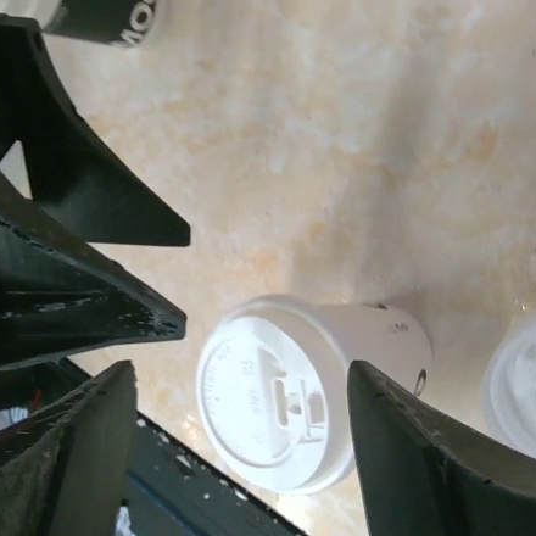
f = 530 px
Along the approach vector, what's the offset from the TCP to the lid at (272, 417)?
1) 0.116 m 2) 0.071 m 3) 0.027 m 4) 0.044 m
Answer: 3
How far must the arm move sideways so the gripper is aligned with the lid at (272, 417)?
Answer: Right by 0.011 m
